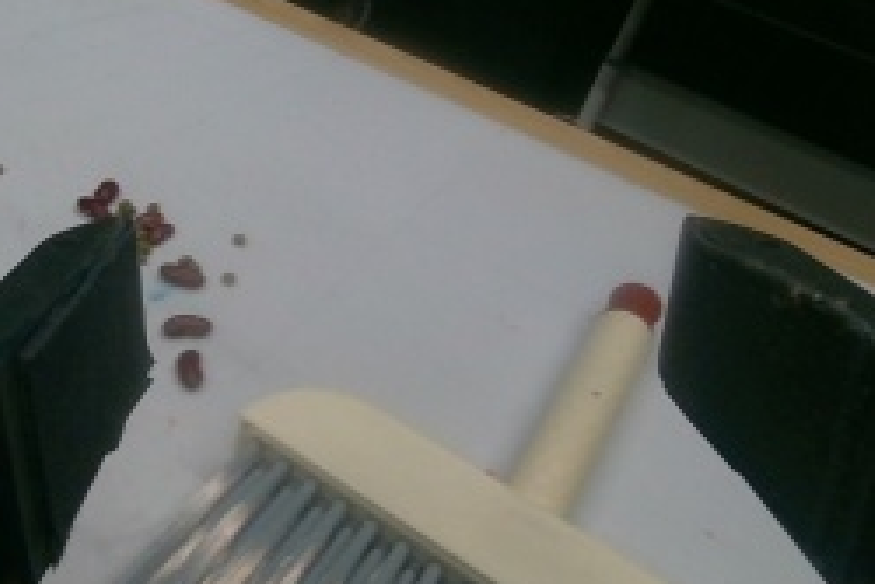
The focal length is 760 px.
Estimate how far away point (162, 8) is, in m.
0.50
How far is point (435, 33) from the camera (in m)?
2.02
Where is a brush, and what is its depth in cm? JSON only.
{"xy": [355, 547], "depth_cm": 20.6}
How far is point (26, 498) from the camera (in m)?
0.07
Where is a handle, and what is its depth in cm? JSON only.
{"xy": [561, 456], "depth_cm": 25.4}
